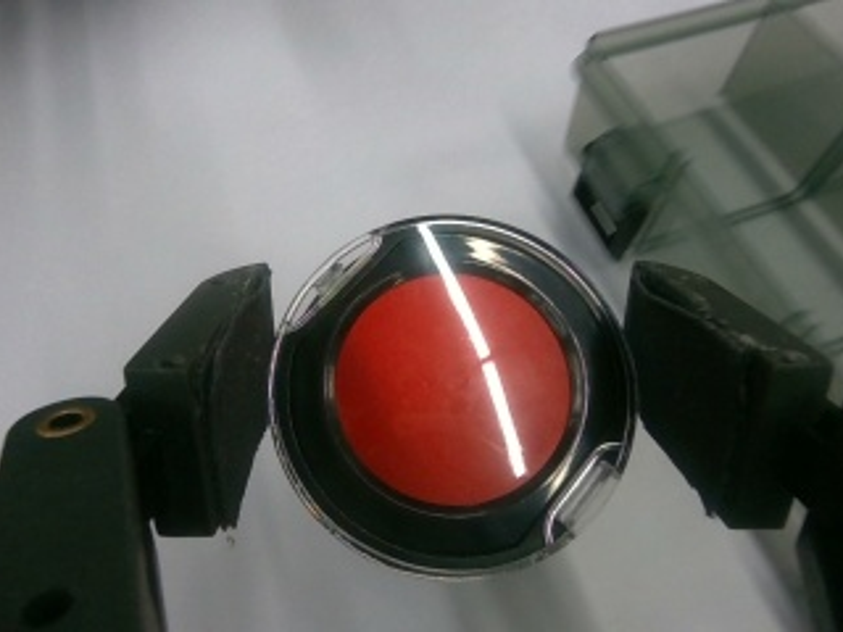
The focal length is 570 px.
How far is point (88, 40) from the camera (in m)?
0.238
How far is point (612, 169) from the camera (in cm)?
15.5
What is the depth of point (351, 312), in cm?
8.8
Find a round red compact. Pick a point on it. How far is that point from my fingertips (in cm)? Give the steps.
Where the fingertips would meet: pixel (452, 349), depth ≈ 11.2 cm
Round red compact: pixel (451, 388), depth ≈ 8.5 cm
Forward = object depth - fingertip depth = 8.5 - 11.2 = -2.7 cm
Right of the fingertips ≈ -0.2 cm
Down from the fingertips ≈ 0.4 cm
Distance = √(forward² + right² + down²) = √((-2.7)² + (-0.2)² + 0.4²) = 2.7 cm
